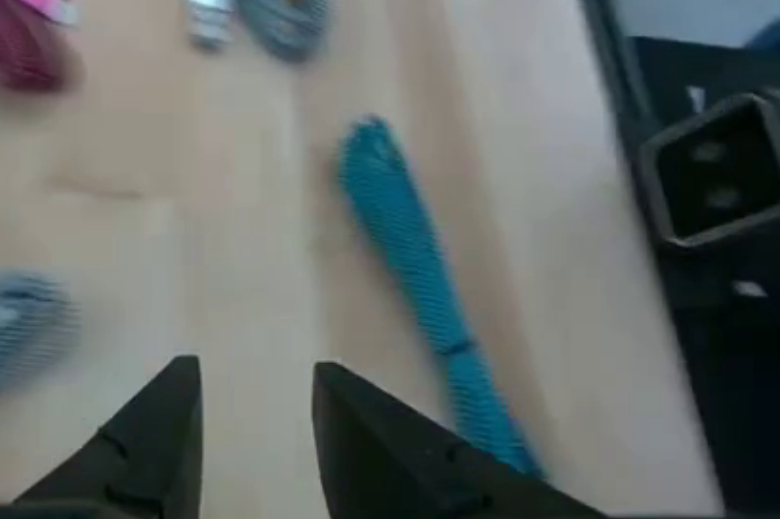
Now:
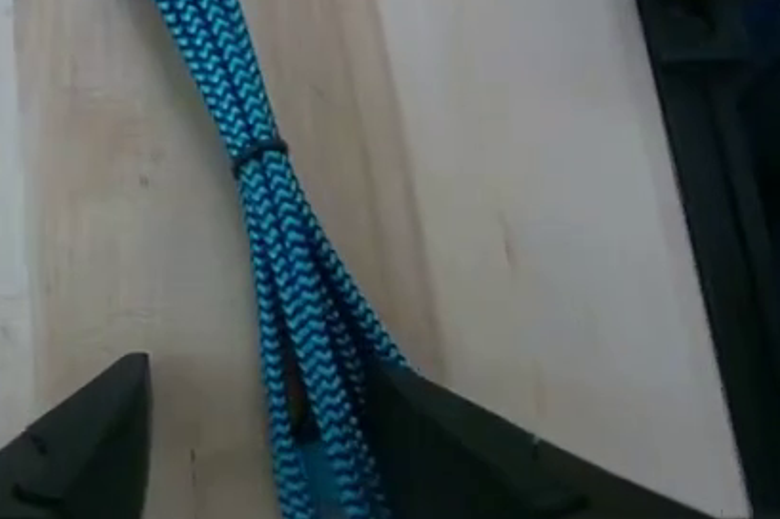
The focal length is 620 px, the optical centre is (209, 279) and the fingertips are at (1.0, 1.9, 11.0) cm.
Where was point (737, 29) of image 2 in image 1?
[716, 291]
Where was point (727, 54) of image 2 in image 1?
[712, 303]
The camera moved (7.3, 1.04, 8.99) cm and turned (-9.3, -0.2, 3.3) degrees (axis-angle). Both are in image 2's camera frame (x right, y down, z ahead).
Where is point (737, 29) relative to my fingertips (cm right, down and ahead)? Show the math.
Match in image 1: (716, 291)
Lens distortion: small
Without the rotation = (716, 291) rotated by (9.3, 0.2, -3.3) degrees = (724, 160)
Disparity in y = 160 − 29 = 131 px
Pixels from centre = 160 − 279 = -119 px
Depth = (focal length × move down − pixels from centre × move ahead) / disparity = (620 × 1.04 − (-119) × 8.99) / 131 = (644.8 − (-1069.81)) / 131 = 1714.61 / 131 = 13.1 cm
Right of the camera ≈ 11.3 cm
Down from the camera ≈ -5.4 cm
Offset = (right, down, depth) − fingertips = (11.3, -5.4, 13.1) − (1.0, 1.9, 11.0) = (10.3, -7.3, 2.1) cm
Between the fingers? no
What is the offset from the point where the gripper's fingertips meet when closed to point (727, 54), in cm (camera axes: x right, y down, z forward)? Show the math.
Match in image 1: (712, 303)
Lens distortion: small
Without the rotation = (712, 303) rotated by (9.3, 0.2, -3.3) degrees = (719, 172)
Disparity in y = 172 − 54 = 118 px
Pixels from centre = 172 − 279 = -107 px
Depth = (focal length × move down − pixels from centre × move ahead) / disparity = (620 × 1.04 − (-107) × 8.99) / 118 = (644.8 − (-961.93)) / 118 = 1606.73 / 118 = 13.6 cm
Right of the camera ≈ 11.5 cm
Down from the camera ≈ -5.0 cm
Offset = (right, down, depth) − fingertips = (11.5, -5.0, 13.6) − (1.0, 1.9, 11.0) = (10.5, -6.9, 2.6) cm
Between the fingers? no
